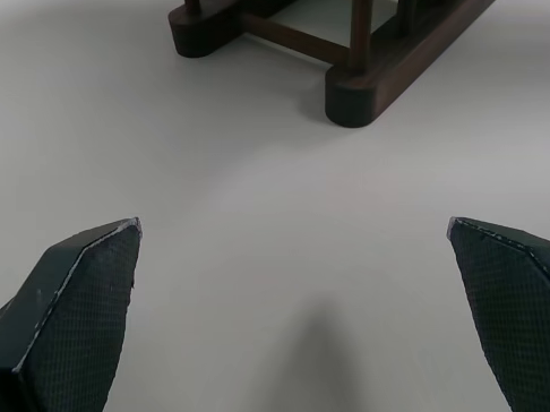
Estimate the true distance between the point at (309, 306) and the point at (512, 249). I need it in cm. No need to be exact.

About 7 cm

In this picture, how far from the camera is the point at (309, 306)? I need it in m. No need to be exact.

About 0.14 m

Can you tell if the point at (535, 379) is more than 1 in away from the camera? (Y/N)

Y

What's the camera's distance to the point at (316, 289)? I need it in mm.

About 143 mm

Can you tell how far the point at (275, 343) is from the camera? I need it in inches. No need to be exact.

About 5 in

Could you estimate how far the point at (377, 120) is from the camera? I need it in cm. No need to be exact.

About 21 cm

